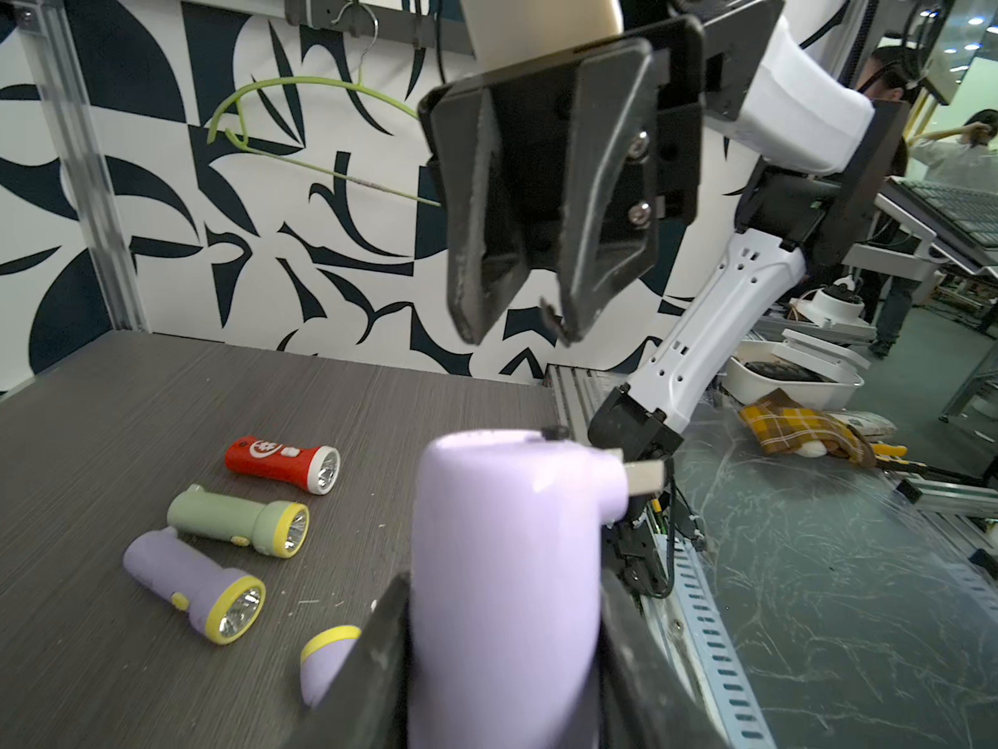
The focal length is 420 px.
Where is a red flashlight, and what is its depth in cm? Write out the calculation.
Position in the image: (262, 459)
Edges: (227, 451), (337, 473)
Size in the image = √((337 - 227)² + (473 - 451)²) = 112 px
Real size ≈ 12.2 cm
Depth = focal length × real size / size in the image = 420 × 12.2 / 112 = 45.8 cm
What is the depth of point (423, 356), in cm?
77.7
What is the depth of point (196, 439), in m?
0.51
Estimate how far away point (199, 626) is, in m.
0.32
